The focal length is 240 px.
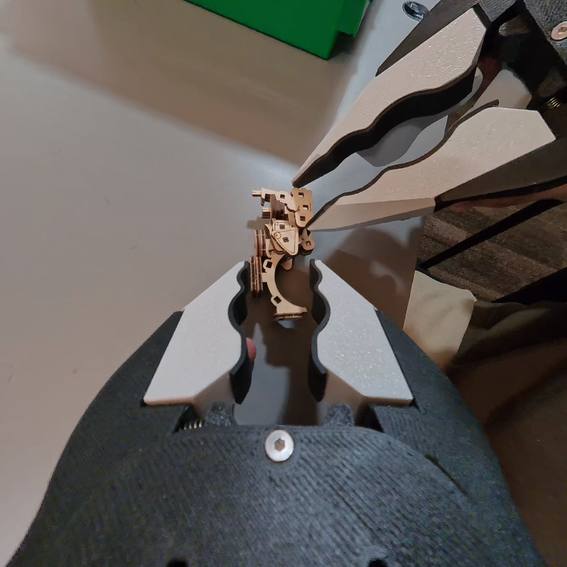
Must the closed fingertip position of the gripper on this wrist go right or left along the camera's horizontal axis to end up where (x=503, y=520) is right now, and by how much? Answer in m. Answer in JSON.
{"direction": "right", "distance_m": 0.040}

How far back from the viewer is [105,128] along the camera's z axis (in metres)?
0.18

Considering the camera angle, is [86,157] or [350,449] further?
[86,157]

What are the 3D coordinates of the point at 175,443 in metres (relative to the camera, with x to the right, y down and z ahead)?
(-0.023, 0.034, 0.050)

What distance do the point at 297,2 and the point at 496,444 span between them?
14.34 inches

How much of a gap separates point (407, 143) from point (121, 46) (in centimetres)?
24.7

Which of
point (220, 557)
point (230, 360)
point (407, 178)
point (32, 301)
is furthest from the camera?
point (32, 301)

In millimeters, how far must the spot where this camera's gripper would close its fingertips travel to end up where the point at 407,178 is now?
79

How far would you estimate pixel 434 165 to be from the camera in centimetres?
10.3

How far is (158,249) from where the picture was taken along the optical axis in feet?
0.51

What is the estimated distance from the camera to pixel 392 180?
0.11 meters

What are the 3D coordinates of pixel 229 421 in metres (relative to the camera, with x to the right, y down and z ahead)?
(-0.013, 0.033, 0.058)

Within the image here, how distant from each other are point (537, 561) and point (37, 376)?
0.638ft

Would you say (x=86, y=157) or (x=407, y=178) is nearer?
(x=407, y=178)

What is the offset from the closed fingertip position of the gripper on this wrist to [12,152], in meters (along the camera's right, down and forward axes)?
(-0.183, -0.074, 0.008)

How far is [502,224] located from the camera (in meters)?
0.59

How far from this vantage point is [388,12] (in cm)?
26.9

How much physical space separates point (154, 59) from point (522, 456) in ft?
1.28

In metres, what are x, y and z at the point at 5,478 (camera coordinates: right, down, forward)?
(-0.133, 0.093, 0.114)

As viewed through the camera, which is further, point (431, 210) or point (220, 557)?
point (431, 210)

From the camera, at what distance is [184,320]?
0.288 feet

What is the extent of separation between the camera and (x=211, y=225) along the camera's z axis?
0.17 m

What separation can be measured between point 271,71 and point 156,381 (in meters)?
0.27

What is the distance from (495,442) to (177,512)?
0.20 meters

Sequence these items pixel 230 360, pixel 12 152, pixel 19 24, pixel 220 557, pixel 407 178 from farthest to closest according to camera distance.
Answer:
pixel 19 24 → pixel 12 152 → pixel 407 178 → pixel 230 360 → pixel 220 557

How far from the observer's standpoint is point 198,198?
0.17 m

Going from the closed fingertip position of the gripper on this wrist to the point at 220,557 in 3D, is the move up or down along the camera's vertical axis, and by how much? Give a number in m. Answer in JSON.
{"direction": "down", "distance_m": 0.057}
